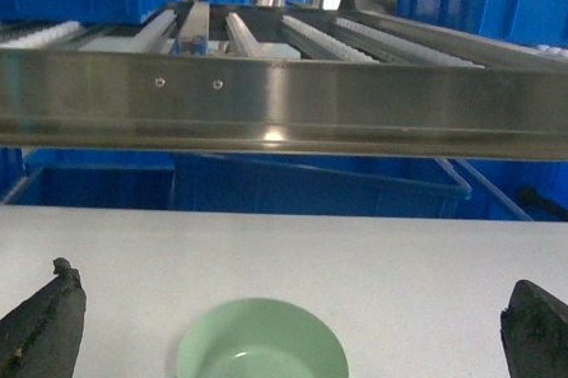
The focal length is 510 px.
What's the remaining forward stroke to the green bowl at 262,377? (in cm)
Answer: 18.8
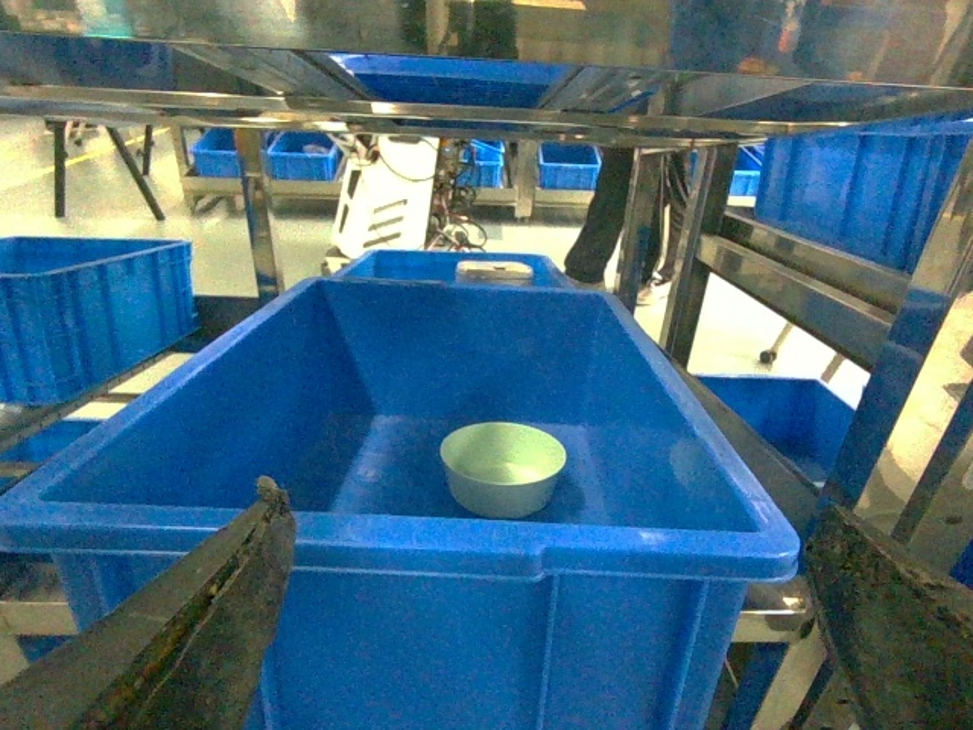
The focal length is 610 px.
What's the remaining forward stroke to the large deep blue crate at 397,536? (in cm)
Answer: 10.8
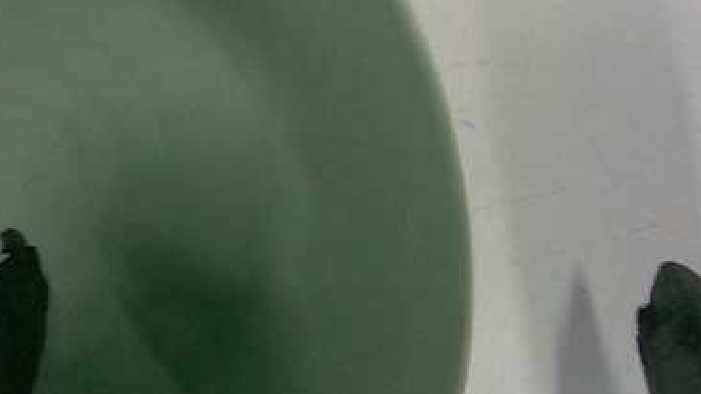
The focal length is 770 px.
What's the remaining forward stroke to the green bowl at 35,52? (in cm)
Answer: 2.3
